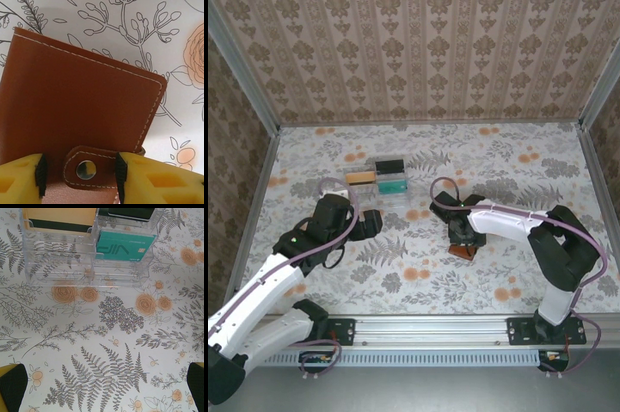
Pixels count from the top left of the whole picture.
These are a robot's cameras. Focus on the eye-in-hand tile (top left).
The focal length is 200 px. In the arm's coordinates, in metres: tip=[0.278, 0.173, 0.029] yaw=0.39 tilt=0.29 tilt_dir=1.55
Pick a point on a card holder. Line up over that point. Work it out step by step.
Card holder: pixel (72, 102)
Where the gripper would land: (81, 161)
Offset right in the image ≈ -0.004 m
Offset up in the image ≈ 0.030 m
Image right, in the arm's axes = (cos(yaw), sin(yaw)) = (cos(0.39), sin(0.39)) = (0.925, 0.380)
Image up, in the arm's axes = (-sin(yaw), cos(yaw)) = (-0.380, 0.925)
Move = offset right × image right + offset up × image up = -0.004 × (0.925, 0.380) + 0.030 × (-0.380, 0.925) = (-0.015, 0.026) m
Goal = tip + move = (0.278, 0.173) + (-0.015, 0.026) = (0.263, 0.199) m
Length of the move = √((-0.015)² + 0.026²) = 0.030 m
Lined up before moving (within 0.02 m)? 0.030 ≥ 0.02, so no
